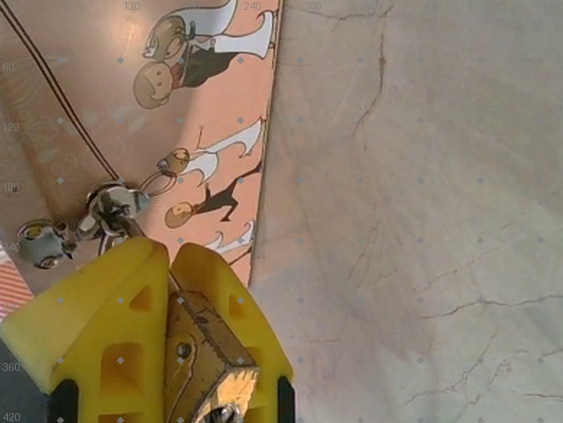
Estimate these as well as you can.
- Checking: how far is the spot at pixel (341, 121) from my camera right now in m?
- ~0.146 m.
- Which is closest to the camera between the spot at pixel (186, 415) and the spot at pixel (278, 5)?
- The spot at pixel (186, 415).
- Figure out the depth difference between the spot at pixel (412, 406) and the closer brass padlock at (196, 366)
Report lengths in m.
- ~0.070 m.
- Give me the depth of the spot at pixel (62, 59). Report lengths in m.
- ~0.117 m.
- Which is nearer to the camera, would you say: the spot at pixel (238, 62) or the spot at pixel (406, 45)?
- The spot at pixel (406, 45).
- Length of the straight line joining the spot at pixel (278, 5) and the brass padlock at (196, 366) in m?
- ~0.089 m.
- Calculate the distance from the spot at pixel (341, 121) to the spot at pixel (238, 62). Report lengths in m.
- ~0.031 m.
